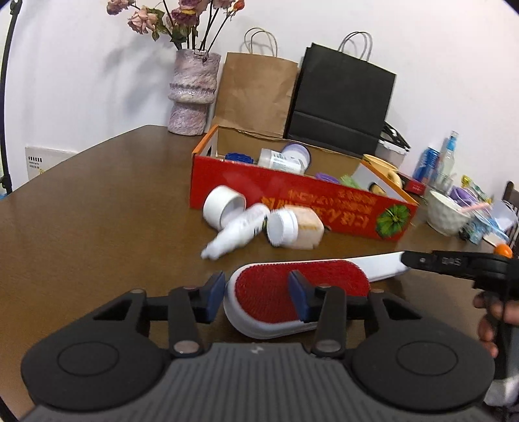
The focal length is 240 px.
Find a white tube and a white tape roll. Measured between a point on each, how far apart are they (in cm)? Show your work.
White tube: at (236, 232), depth ≈ 23.2 cm
White tape roll: at (222, 206), depth ≈ 24.6 cm
Difference across the image ≈ 3.0 cm
Depth difference = 24.6 - 23.2 = 1.4 cm
Distance = sqrt(difference across the image^2 + depth difference^2) = sqrt(3.0^2 + 1.4^2) = 3.3 cm
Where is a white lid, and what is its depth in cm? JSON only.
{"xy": [281, 228], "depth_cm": 24.6}
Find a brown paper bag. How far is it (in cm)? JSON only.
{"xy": [256, 94], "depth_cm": 59.4}
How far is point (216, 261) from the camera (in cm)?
22.5
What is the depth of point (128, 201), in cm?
27.8
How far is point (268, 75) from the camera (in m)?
0.572
